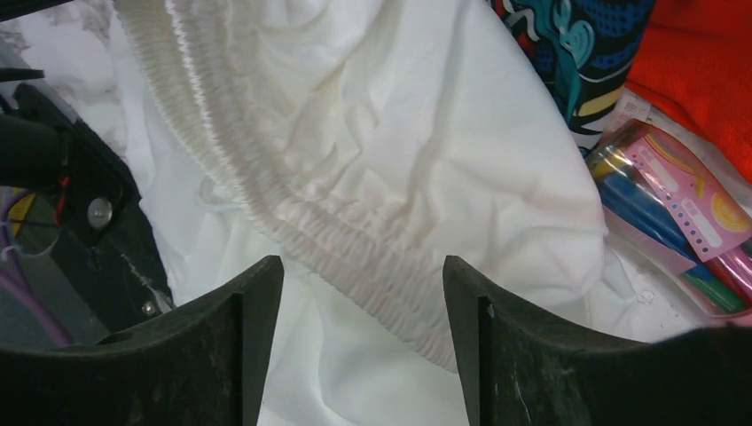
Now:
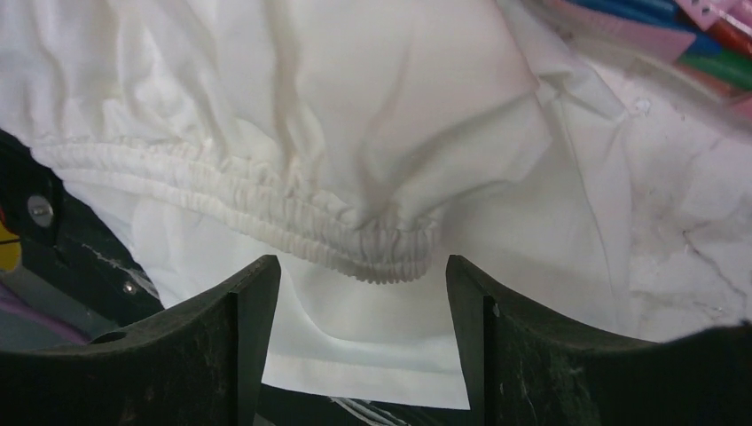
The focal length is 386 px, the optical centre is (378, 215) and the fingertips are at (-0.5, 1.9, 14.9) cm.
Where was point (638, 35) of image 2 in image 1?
[655, 249]
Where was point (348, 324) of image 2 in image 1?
[357, 406]
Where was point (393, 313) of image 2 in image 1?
[407, 403]
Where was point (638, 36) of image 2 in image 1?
[655, 249]
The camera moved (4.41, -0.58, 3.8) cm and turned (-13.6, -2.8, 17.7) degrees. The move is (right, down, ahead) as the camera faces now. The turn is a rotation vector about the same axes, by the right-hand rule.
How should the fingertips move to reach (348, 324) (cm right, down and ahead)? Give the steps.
Match in image 1: (357, 406)
Lens distortion: small
With the camera's turn undone = (357, 406) rotated by (13.6, 2.8, -17.7) degrees = (418, 299)
Parallax in x = 418 - 348 = 70 px
Pixels from centre = 418 - 378 = 40 px
Depth = (focal length × move right - pixels from centre × move ahead) / parallax = (386 × 4.41 - 40 × 3.8) / 70 = (1702.26 - 152) / 70 = 1550.26 / 70 = 22.1 cm
Right of the camera = (x - centre x) × depth / focal length = (348 - 378) × 22.1 / 386 = -1.7 cm
Down from the camera = (y - centre y) × depth / focal length = (324 - 215) × 22.1 / 386 = 6.2 cm
From the fingertips = (right, down, depth) - fingertips = (-1.7, 6.2, 22.1) - (-0.5, 1.9, 14.9) = (-1.2, 4.3, 7.2) cm
Between the fingers? no
